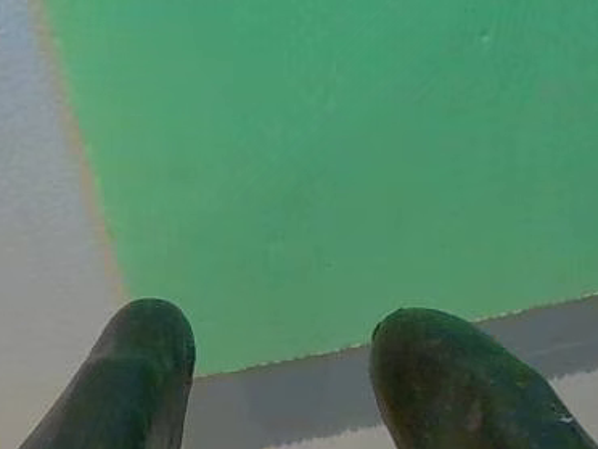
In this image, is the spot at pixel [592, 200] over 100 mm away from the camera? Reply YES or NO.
YES.
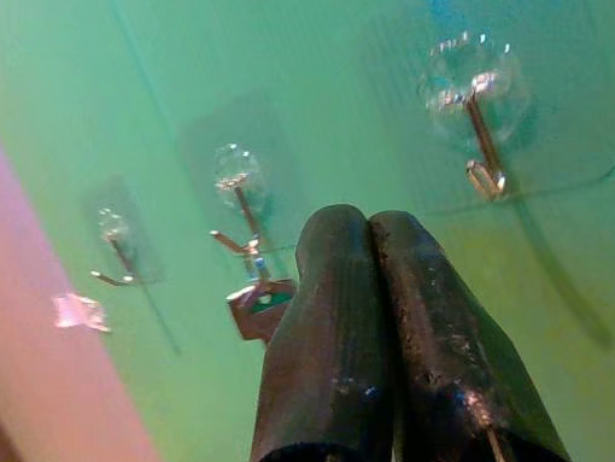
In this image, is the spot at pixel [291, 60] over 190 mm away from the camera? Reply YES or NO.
NO.
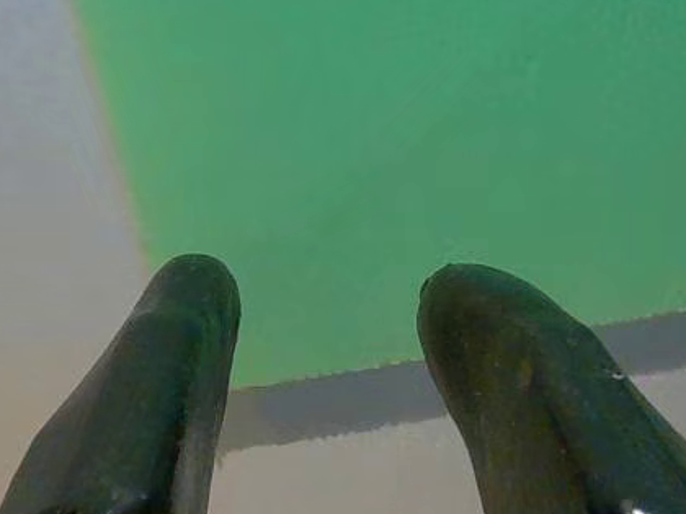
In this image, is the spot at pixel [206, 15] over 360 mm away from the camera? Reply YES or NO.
NO.
